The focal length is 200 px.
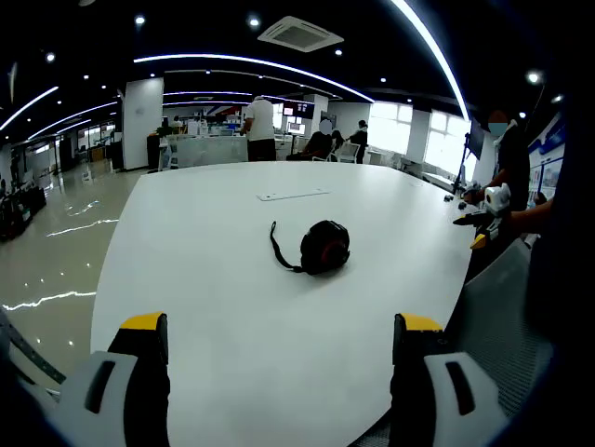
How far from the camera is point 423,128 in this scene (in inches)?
168.91

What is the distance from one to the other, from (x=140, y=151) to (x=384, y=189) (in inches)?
220.54

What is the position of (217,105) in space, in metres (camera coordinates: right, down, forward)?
(-2.578, -4.335, 5.534)

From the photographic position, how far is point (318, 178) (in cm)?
97.2

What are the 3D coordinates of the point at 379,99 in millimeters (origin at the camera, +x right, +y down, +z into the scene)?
(3041, -4445, 5101)

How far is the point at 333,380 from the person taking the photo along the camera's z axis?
0.559 feet

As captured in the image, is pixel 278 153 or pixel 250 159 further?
pixel 278 153

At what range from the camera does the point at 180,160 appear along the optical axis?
0.94m

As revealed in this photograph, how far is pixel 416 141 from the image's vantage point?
15.069 feet

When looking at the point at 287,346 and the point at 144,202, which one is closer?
the point at 287,346

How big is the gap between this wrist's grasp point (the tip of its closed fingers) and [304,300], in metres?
0.17

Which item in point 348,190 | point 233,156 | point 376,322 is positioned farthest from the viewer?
point 233,156

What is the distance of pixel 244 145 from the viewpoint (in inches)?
44.23

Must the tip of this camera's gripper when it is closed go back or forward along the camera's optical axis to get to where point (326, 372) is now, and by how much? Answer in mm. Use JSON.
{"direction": "forward", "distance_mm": 64}

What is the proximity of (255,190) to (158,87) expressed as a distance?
18.990 ft

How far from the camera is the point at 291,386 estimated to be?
0.16 meters

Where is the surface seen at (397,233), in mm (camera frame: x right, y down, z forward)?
(315, 11, 519)

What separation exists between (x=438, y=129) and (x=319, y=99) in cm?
438.7

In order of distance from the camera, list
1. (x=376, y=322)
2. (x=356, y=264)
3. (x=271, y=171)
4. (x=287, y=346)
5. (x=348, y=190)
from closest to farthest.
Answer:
(x=287, y=346) → (x=376, y=322) → (x=356, y=264) → (x=348, y=190) → (x=271, y=171)

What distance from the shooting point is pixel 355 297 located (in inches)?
11.47

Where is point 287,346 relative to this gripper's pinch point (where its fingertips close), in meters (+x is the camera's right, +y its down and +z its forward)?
(-0.007, 0.084, 0.093)

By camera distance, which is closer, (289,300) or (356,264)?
(289,300)

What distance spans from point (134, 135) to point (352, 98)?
7.09m

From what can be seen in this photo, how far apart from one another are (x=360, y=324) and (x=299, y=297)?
10.0 centimetres

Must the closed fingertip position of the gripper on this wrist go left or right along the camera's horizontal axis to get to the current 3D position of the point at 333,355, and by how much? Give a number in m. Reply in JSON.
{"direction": "right", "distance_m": 0.049}

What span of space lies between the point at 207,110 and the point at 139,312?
23.778ft

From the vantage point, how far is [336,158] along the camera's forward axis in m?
3.83
